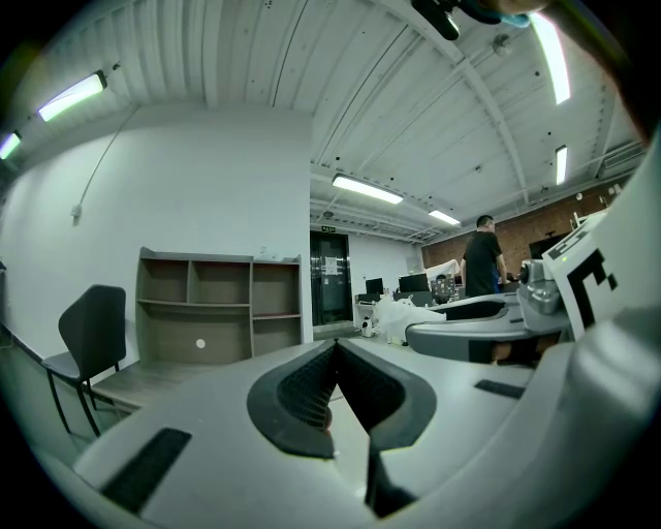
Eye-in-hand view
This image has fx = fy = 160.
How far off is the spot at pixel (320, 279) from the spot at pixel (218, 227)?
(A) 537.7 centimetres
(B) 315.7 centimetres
B
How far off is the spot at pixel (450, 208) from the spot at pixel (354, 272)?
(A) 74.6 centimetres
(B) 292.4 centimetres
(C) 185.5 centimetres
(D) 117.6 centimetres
B
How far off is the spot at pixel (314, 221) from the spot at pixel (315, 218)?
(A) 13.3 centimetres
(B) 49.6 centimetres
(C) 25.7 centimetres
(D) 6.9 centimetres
A
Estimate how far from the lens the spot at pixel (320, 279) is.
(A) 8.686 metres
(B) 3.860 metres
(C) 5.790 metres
B
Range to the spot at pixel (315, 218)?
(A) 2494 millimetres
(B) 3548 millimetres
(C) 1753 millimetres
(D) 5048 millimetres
B
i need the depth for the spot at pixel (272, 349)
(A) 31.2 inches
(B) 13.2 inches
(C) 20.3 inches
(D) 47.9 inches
A
